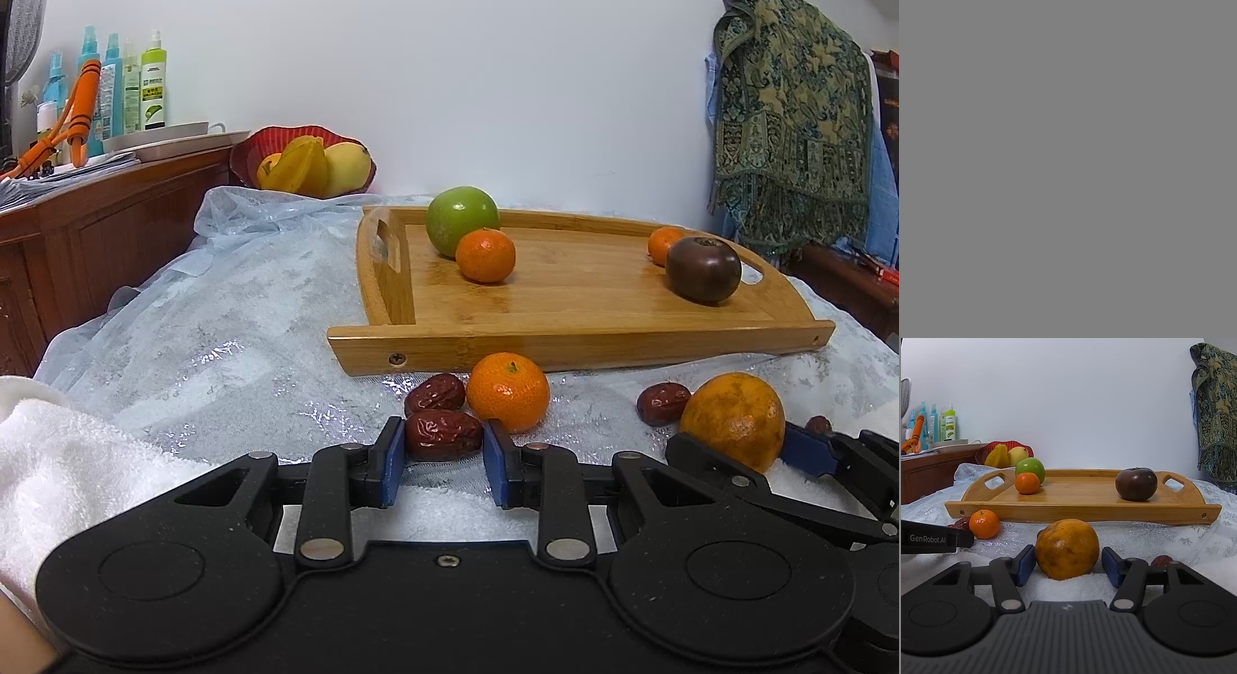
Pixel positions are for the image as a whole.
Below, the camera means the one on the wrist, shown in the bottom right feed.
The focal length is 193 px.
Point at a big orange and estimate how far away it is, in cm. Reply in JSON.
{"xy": [1067, 549], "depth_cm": 11.7}
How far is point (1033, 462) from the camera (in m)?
0.351
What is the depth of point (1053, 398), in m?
0.710
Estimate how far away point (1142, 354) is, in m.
0.593
